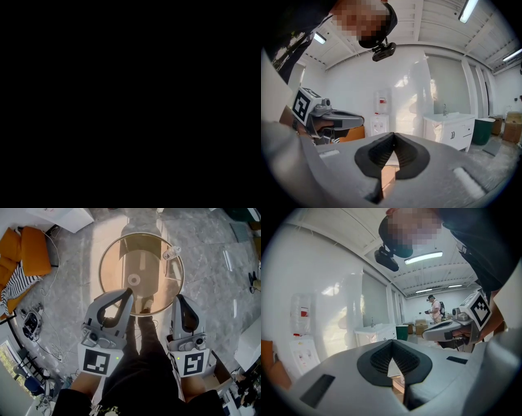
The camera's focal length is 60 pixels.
Tell me the distance between the camera and the spot at pixel (440, 277).
2.93 m

Tell me the distance between the camera and the person near (436, 307).
1.76 m

Tell me the distance between the camera and the spot at pixel (421, 305).
5.02 m

Tell me the distance between the camera and the spot at pixel (358, 318).
1.34 m

